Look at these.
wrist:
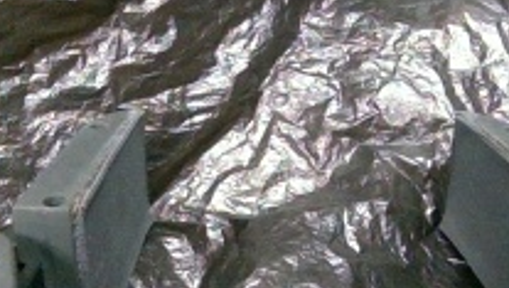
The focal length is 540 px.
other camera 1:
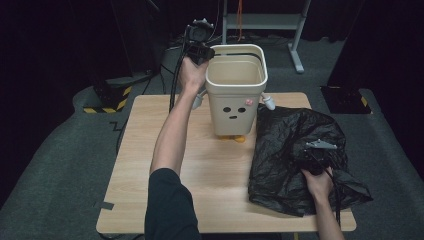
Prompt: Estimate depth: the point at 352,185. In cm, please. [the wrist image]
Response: Roughly 13.8 cm.

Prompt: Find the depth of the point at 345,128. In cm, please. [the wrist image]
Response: Roughly 14.1 cm.

